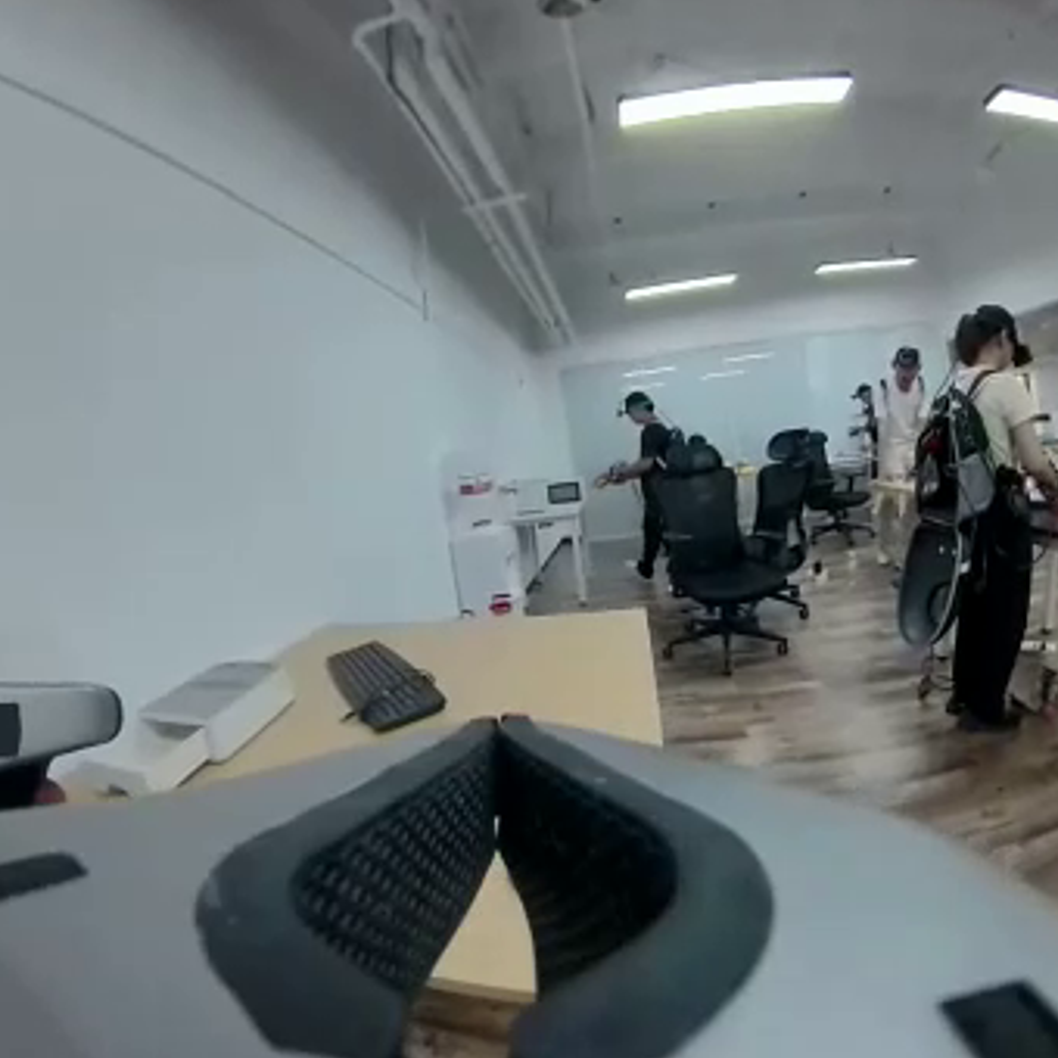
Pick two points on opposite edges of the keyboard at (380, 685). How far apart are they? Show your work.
Actual size ≈ 16.0 cm
Edges: (345, 699), (421, 670)
Apparent size = sqrt((421 - 345)^2 + (699 - 670)^2) = 81 px
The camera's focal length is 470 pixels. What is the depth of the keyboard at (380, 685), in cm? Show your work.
Distance from the camera = focal length * actual size / apparent size = 470 * 16.0 / 81 = 92.8 cm
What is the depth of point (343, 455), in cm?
164.8
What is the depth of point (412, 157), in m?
2.53
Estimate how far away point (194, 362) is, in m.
1.03
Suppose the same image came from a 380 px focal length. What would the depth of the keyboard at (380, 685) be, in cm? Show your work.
Distance from the camera = focal length * actual size / apparent size = 380 * 16.0 / 81 = 75.1 cm
